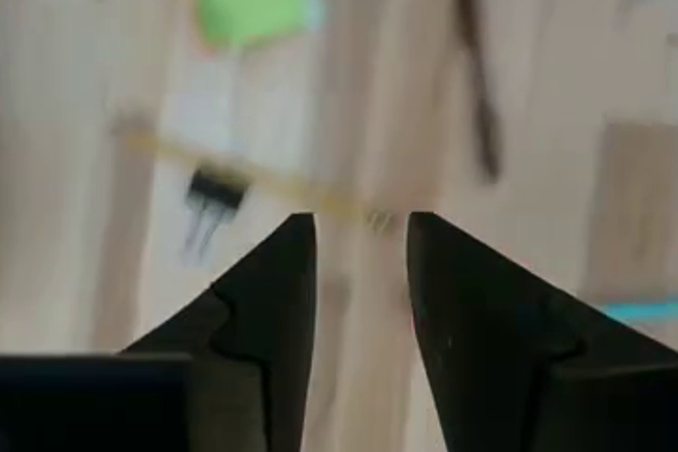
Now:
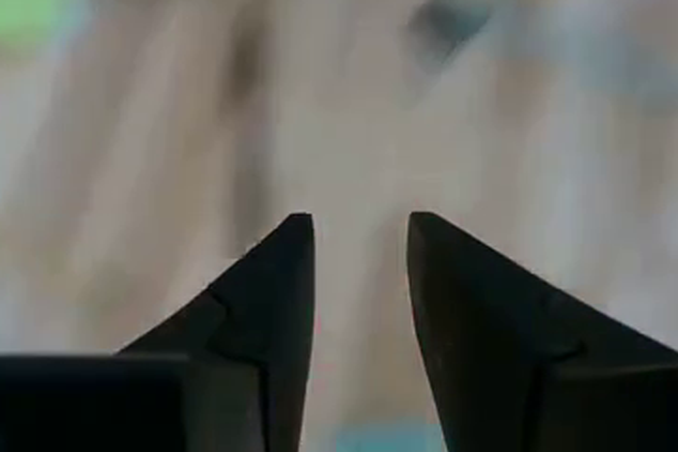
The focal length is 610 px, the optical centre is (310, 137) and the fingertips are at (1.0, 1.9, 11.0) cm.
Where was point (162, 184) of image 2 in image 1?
[413, 126]
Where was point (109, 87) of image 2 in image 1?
[359, 53]
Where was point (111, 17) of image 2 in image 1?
out of view
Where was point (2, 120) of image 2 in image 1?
[284, 101]
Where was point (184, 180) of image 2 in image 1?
[431, 120]
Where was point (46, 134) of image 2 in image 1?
[318, 105]
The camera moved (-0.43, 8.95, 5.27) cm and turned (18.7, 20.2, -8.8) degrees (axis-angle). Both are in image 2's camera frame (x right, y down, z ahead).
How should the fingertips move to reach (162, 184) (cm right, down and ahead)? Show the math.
Match in image 1: (413, 126)
Lens distortion: small
With the camera's turn undone = (413, 126) rotated by (-18.7, -20.2, 8.8) degrees = (178, 333)
Parallax in y = 333 - 184 = 149 px
Pixels from centre = 333 - 137 = 196 px
Depth = (focal length × move down - pixels from centre × move ahead) / parallax = (610 × 8.95 - 196 × 5.27) / 149 = (5459.5 - 1032.92) / 149 = 4426.58 / 149 = 29.7 cm
Right of the camera = (x - centre x) × depth / focal length = (162 - 310) × 29.7 / 610 = -7.2 cm
Down from the camera = (y - centre y) × depth / focal length = (184 - 137) × 29.7 / 610 = 2.3 cm
From the fingertips = (right, down, depth) - fingertips = (-7.2, 2.3, 29.7) - (1.0, 1.9, 11.0) = (-8.2, 0.4, 18.7) cm
Is that point where the fingertips would close? no
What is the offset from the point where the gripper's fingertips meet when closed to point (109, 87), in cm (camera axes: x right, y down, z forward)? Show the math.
Match in image 1: (359, 53)
Lens distortion: small
With the camera's turn undone = (359, 53) rotated by (-18.7, -20.2, 8.8) degrees = (135, 247)
Parallax in y = 247 - 87 = 160 px
Pixels from centre = 247 - 137 = 110 px
Depth = (focal length × move down - pixels from centre × move ahead) / parallax = (610 × 8.95 - 110 × 5.27) / 160 = (5459.5 - 579.7) / 160 = 4879.8 / 160 = 30.5 cm
Right of the camera = (x - centre x) × depth / focal length = (109 - 310) × 30.5 / 610 = -10.1 cm
Down from the camera = (y - centre y) × depth / focal length = (87 - 137) × 30.5 / 610 = -2.5 cm
From the fingertips = (right, down, depth) - fingertips = (-10.1, -2.5, 30.5) - (1.0, 1.9, 11.0) = (-11.1, -4.4, 19.5) cm
Is that point where the fingertips would close? no
